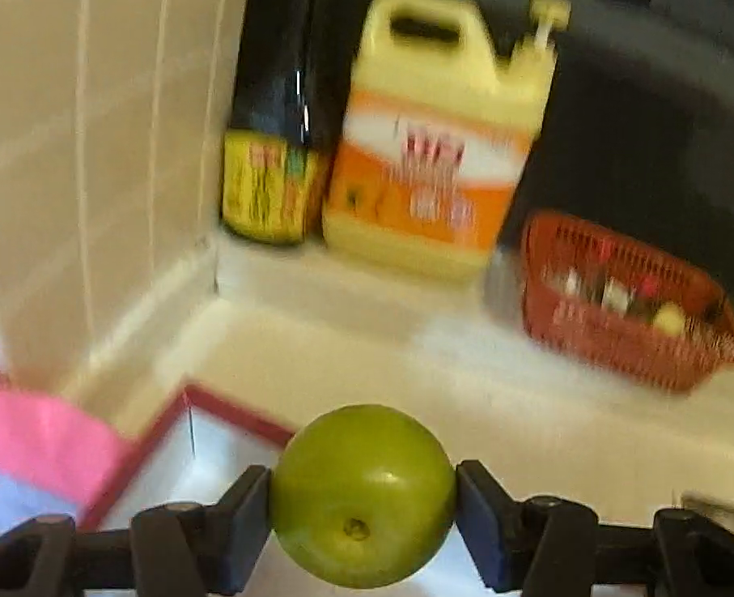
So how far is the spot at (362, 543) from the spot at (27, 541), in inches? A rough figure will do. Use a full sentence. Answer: As the crow flies, the spot at (362, 543) to the spot at (27, 541) is 3in.
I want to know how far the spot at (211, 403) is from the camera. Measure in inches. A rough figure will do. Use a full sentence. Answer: Relative to the camera, the spot at (211, 403) sits at a depth of 11in.
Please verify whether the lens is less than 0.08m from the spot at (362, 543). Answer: No
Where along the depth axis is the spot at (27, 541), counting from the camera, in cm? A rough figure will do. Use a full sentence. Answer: The depth of the spot at (27, 541) is 8cm.
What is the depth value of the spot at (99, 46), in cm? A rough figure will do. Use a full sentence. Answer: The range from the camera to the spot at (99, 46) is 26cm.
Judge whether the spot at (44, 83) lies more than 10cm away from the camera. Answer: Yes
